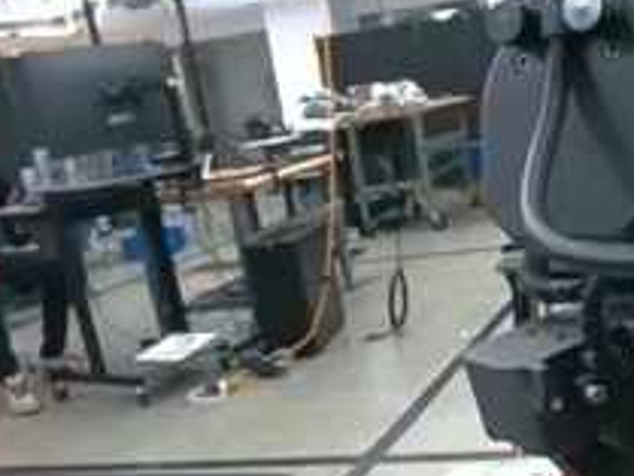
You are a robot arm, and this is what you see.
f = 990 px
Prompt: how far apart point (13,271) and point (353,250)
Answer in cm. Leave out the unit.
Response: 203.7

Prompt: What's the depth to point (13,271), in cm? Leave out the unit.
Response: 447.1

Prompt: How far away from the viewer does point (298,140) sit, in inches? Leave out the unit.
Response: 216.2

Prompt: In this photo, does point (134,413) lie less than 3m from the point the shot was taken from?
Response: No

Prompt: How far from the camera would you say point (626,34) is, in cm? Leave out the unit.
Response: 26.0

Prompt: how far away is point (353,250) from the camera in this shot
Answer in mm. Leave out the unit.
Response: 5871

